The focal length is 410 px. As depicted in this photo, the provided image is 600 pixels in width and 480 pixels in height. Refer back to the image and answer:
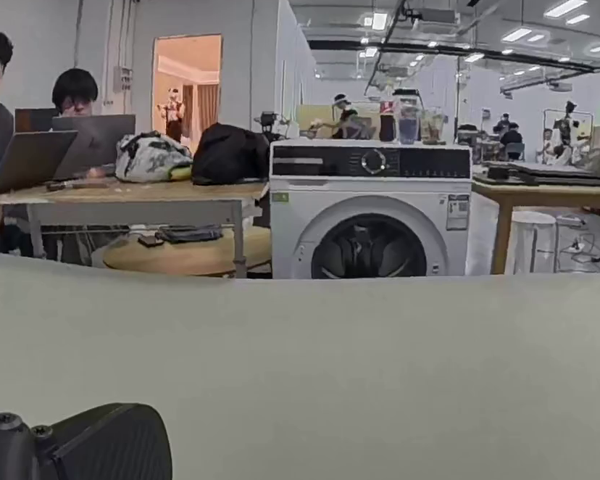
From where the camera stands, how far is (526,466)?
314mm

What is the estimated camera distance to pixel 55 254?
57.46 inches

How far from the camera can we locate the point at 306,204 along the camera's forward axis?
1.158 meters

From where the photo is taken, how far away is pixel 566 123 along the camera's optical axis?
5.071 metres

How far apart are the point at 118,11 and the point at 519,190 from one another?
20.113 feet

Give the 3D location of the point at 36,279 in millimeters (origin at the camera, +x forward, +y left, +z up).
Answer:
(867, 630, -100)

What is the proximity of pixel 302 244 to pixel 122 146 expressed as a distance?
0.635m

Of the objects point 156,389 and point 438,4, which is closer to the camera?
point 156,389

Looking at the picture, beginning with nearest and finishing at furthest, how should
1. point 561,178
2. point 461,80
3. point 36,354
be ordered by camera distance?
1. point 36,354
2. point 561,178
3. point 461,80

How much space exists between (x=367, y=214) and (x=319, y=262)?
206 mm

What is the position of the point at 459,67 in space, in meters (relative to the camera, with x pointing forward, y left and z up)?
(7.039, -2.988, 3.333)

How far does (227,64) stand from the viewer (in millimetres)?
5670

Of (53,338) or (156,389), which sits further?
(53,338)

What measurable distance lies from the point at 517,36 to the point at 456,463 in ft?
28.140

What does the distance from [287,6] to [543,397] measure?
670.6 centimetres

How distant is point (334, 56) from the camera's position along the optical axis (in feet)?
24.865

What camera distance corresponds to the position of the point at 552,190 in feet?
3.401

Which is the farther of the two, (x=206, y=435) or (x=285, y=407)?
(x=285, y=407)

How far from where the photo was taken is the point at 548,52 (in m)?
6.607

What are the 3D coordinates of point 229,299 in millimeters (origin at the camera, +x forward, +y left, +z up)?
(795, 139, -115)

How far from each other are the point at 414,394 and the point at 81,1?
21.616 feet

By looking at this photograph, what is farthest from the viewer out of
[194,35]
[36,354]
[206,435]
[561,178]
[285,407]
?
[194,35]

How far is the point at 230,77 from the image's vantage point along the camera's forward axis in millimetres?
5725
